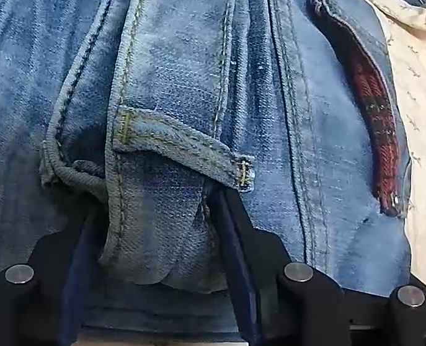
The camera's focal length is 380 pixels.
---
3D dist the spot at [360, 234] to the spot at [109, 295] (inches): 3.9
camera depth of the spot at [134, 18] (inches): 4.5
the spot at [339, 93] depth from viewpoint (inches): 6.1
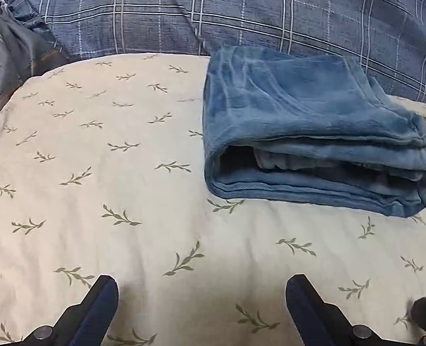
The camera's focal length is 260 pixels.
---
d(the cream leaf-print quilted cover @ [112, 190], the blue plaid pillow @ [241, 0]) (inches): 15.7
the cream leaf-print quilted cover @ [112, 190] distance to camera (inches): 7.1
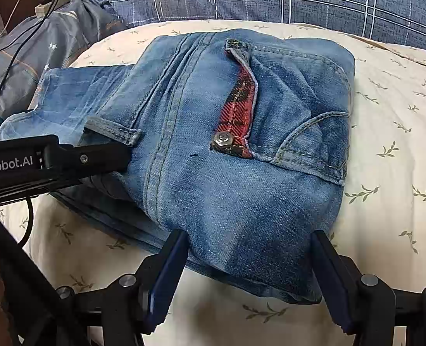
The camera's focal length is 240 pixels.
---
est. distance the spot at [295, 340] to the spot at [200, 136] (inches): 5.3
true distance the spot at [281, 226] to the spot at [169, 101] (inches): 4.4
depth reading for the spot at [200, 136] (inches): 5.3
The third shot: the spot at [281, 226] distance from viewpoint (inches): 4.2
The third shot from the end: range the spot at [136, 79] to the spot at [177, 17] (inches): 1.2
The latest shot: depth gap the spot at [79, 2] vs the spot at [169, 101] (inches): 11.4
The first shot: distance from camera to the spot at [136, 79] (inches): 4.2
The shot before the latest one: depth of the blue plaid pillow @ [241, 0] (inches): 15.4
